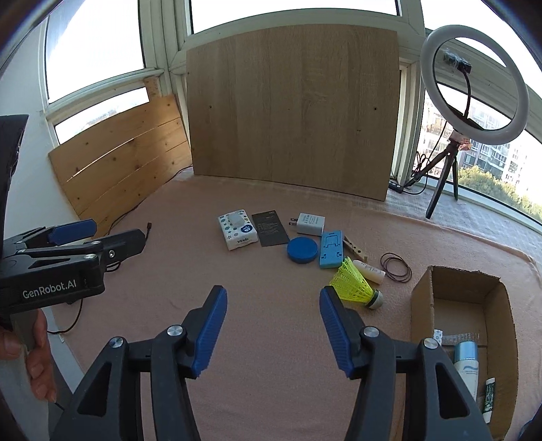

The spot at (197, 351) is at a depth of 6.4 cm.
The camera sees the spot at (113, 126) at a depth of 40.6 cm.
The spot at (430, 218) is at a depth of 38.2 cm.
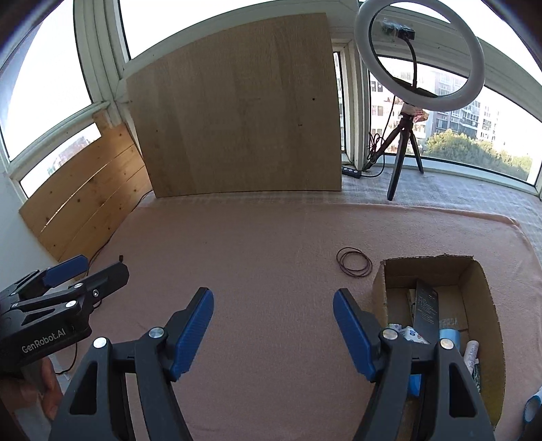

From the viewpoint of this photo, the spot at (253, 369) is 21.7 cm away.
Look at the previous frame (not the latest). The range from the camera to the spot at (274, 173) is 52.7 cm.
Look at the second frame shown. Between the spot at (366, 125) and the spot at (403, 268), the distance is 37.1 cm.
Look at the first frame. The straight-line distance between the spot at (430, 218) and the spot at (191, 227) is 53.2 cm.
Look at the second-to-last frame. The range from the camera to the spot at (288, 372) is 19.6 cm.
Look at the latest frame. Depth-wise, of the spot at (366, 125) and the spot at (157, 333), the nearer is the spot at (157, 333).
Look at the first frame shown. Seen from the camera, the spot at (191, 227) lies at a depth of 42.4 cm.
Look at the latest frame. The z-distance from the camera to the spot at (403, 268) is 23.3 cm.
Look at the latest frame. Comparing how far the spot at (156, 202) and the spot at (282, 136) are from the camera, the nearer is the spot at (282, 136).
